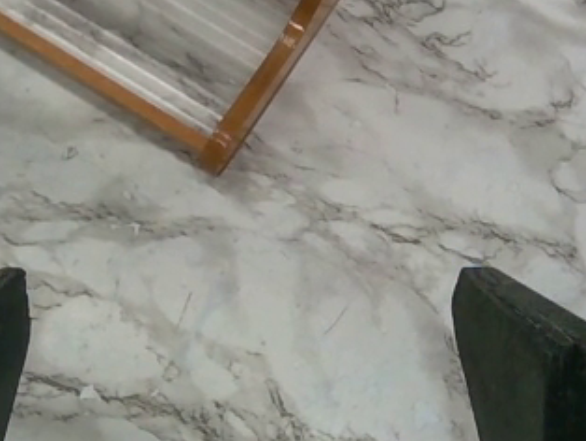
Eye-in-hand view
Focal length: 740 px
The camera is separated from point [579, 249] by 17 in.
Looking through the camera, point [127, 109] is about 16 in away.
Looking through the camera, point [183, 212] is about 16 in away.
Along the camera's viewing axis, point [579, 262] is 17 in out.
